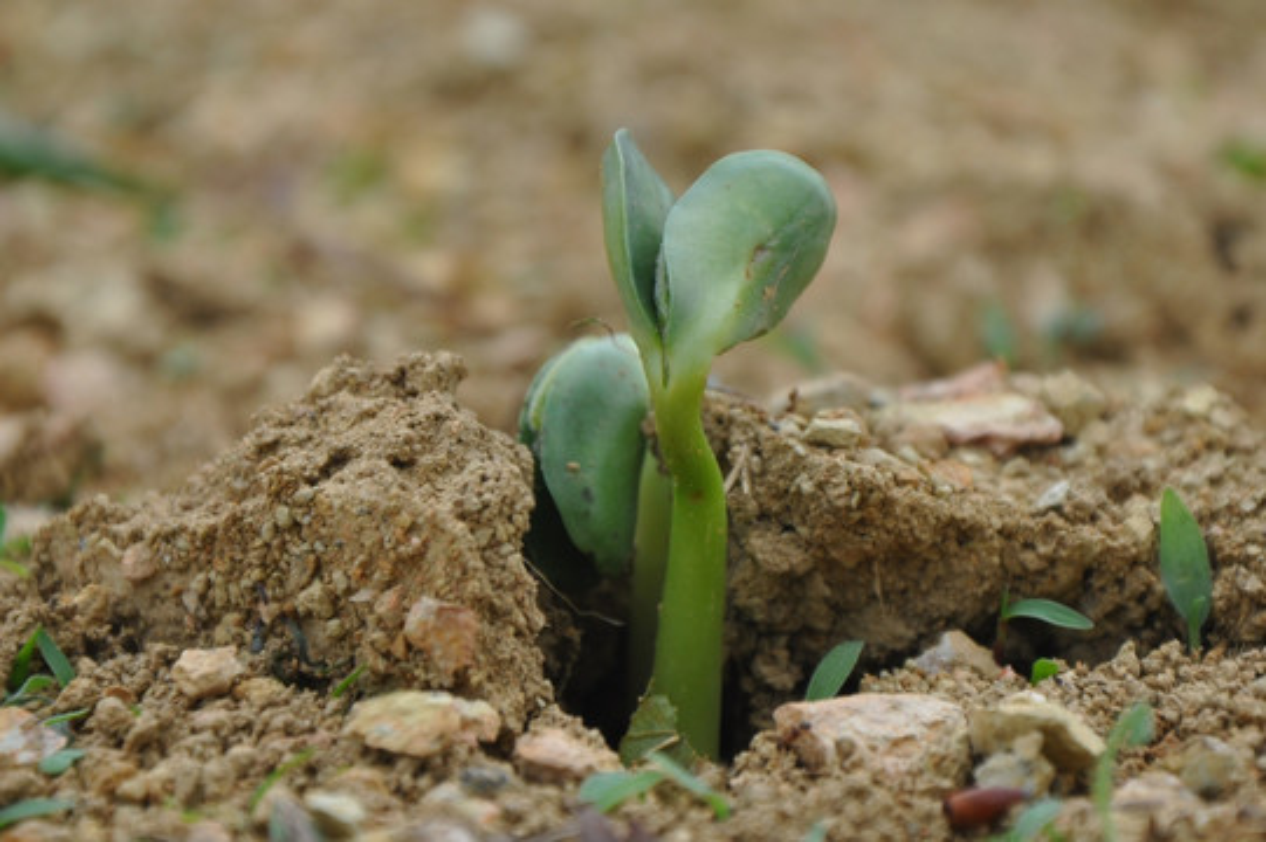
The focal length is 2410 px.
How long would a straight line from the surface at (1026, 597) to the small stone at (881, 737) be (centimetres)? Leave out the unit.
3.5
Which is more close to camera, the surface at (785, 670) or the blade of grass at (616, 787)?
blade of grass at (616, 787)
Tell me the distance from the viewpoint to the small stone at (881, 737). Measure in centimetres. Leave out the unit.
20.4
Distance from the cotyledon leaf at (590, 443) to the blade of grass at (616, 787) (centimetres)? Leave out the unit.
4.3
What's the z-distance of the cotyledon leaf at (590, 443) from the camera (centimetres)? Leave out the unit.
22.6
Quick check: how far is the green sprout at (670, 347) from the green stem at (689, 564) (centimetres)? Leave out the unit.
2.3
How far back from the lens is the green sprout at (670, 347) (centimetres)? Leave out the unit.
20.7
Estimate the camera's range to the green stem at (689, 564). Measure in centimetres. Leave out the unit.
21.9
